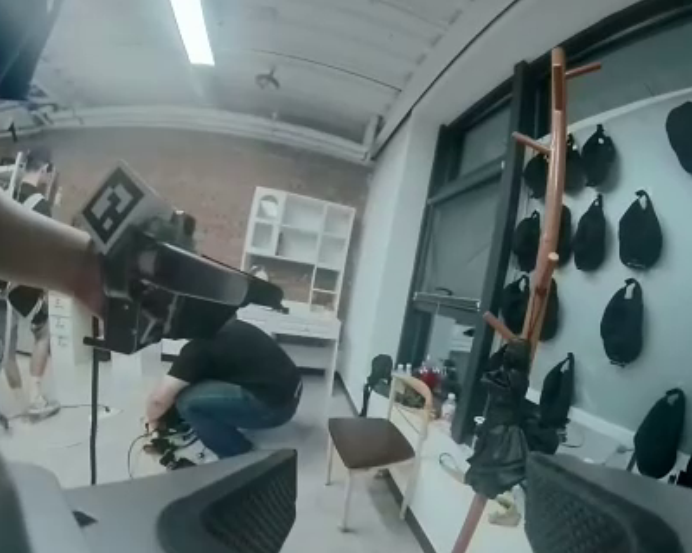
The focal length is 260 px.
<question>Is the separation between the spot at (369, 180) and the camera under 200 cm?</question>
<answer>No</answer>
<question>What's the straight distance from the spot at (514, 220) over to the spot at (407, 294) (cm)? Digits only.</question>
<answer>108.5</answer>
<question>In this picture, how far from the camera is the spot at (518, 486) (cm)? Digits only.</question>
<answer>59.9</answer>
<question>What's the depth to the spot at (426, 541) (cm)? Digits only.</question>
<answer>73.8</answer>
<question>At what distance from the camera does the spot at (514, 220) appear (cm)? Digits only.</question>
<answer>109.7</answer>
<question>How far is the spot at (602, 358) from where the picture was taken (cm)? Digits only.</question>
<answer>57.5</answer>
